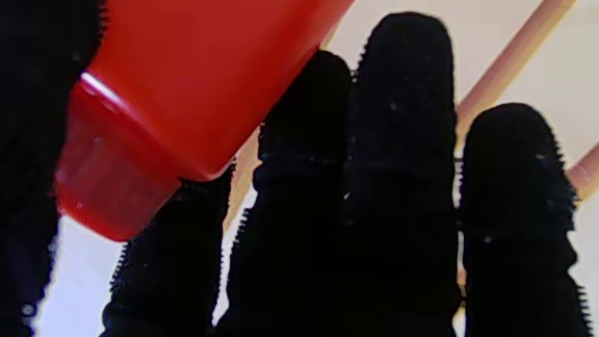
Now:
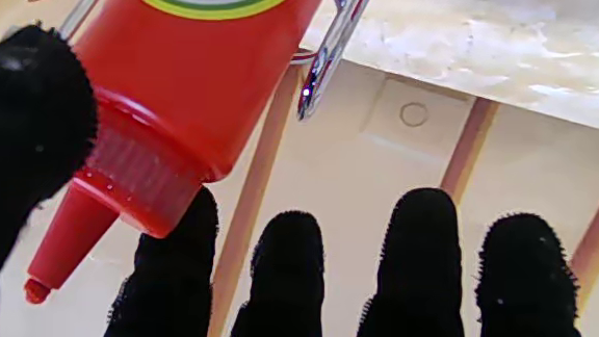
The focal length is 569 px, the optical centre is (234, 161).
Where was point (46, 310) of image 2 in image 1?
hidden
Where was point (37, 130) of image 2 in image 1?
on the gripper
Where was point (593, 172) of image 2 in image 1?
out of view
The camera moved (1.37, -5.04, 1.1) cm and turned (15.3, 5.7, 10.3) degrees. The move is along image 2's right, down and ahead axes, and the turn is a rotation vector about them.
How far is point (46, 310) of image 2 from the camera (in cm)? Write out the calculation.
Same point in image 1: hidden, so can't triangulate
Estimated depth ≈ 27.8 cm
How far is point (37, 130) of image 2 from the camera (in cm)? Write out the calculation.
Same point in image 1: it moves with the camera, so can't triangulate
Estimated depth ≈ 6.9 cm
